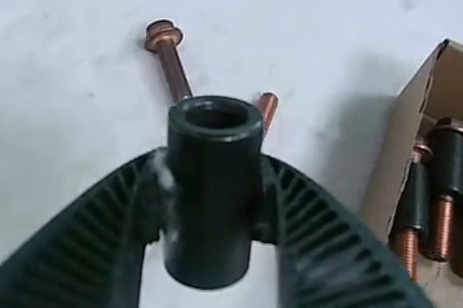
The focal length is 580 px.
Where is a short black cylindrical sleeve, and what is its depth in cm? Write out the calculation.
Pixel: (214, 211)
Edges: (208, 289), (216, 98)
Size in the image = √((216 - 208)² + (289 - 98)²) = 191 px
True size ≈ 4.1 cm
Depth = focal length × true size / size in the image = 580 × 4.1 / 191 = 12.5 cm
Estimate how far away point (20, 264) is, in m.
0.09
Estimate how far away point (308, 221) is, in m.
0.10
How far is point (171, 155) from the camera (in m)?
0.12
